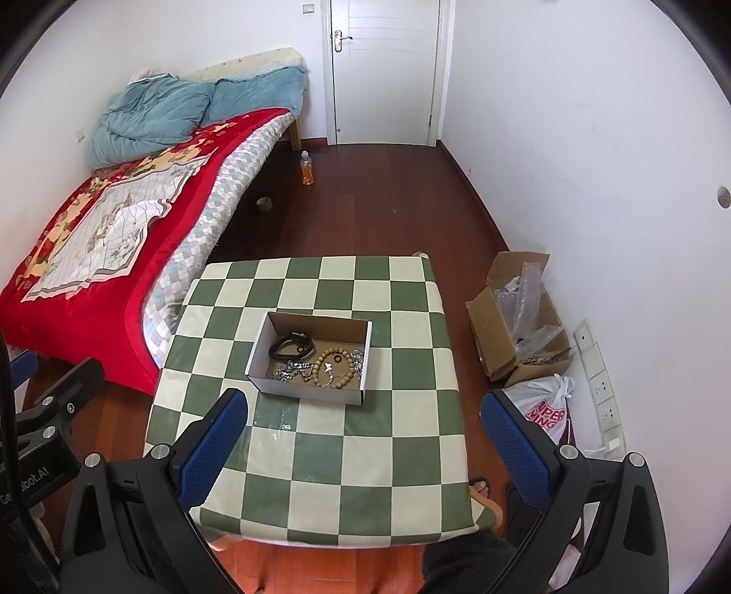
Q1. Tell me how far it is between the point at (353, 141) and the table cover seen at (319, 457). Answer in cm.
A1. 242.4

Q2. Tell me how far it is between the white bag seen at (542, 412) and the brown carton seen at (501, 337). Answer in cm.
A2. 27.9

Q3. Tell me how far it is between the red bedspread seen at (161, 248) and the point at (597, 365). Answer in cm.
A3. 131.4

